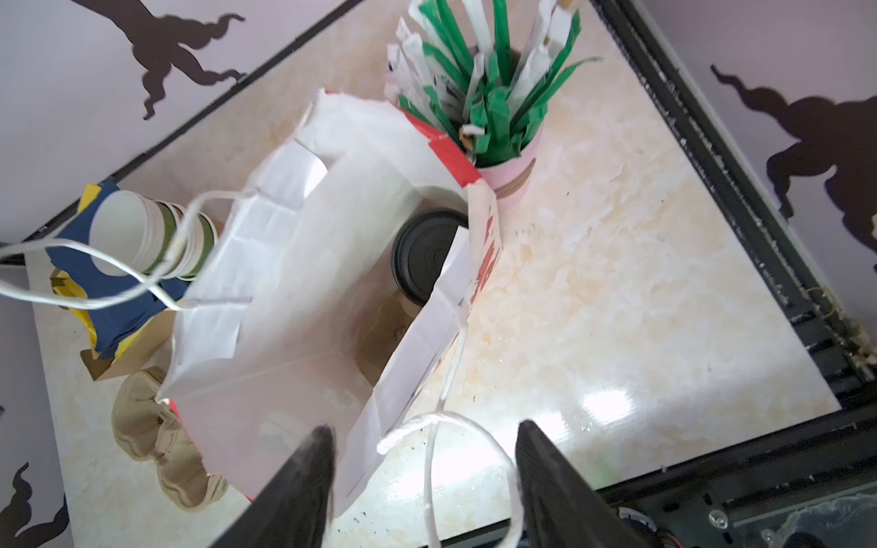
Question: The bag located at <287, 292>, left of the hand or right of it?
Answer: left

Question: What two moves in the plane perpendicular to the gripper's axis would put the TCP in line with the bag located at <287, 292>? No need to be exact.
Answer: 11cm to the left, then 5cm down

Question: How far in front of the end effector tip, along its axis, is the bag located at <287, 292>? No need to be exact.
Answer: 16cm

